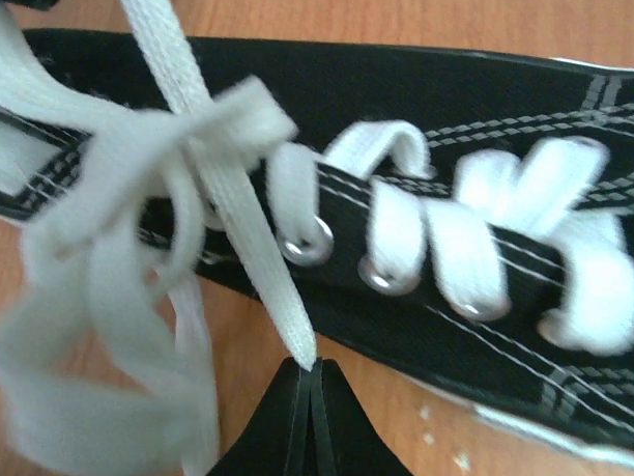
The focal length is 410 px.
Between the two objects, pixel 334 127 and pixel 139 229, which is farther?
pixel 334 127

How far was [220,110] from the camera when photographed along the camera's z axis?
6.6 centimetres

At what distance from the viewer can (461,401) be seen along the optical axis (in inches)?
4.05

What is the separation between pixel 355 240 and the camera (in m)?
0.071

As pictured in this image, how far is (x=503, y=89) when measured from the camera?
0.313 ft

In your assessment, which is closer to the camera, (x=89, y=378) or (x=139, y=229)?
(x=139, y=229)

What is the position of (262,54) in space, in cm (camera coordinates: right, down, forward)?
(-1.5, -5.0, 11.0)

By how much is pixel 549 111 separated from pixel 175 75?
79 millimetres

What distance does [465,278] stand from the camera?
68mm

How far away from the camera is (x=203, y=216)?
0.074 metres

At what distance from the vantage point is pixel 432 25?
135 mm

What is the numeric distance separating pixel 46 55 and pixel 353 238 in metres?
0.111

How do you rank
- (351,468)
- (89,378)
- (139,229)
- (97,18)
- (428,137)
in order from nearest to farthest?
(351,468) → (139,229) → (428,137) → (89,378) → (97,18)

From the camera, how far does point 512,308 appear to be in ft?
0.230

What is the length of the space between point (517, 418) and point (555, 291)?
3.0 cm

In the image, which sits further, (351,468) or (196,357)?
(196,357)

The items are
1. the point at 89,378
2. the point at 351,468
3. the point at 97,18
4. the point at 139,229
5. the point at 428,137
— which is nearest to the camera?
the point at 351,468

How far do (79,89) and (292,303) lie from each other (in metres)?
0.088

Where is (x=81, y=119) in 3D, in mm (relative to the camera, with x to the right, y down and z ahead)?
(-38, -19, 64)

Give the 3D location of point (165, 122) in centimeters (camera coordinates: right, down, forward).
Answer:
(-2.5, -1.9, 6.6)

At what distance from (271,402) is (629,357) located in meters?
0.061

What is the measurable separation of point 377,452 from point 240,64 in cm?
9.9

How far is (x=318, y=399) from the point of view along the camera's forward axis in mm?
77
